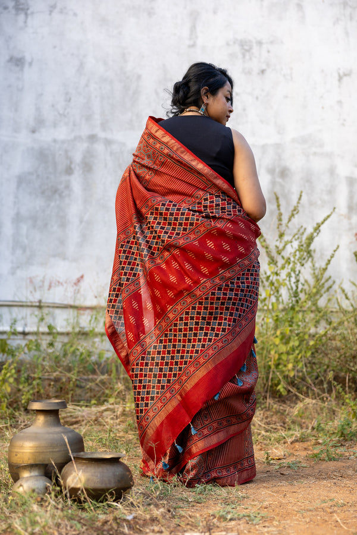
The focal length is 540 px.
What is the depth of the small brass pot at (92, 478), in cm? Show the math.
Opposite edges: (60, 475), (132, 475)
Actual span ≈ 28.5 cm
Span in the image = 132 − 60 = 72 px
Depth = focal length × actual span ÷ span in the image = 540 × 28.5 ÷ 72 = 213.8 cm
